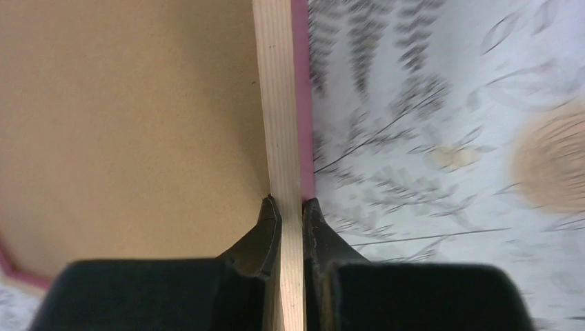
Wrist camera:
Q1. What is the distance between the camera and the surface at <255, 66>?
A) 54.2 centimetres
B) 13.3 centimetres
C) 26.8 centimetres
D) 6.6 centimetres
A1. B)

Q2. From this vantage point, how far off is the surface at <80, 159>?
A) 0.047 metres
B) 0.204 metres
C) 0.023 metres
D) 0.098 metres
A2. B)

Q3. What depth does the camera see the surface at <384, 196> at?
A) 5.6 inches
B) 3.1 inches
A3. A)

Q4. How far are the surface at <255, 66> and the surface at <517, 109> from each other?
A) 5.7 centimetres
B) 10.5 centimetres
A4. B)

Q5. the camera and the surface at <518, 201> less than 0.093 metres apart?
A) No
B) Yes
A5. A)

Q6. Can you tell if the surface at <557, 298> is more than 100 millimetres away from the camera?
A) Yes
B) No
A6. A)

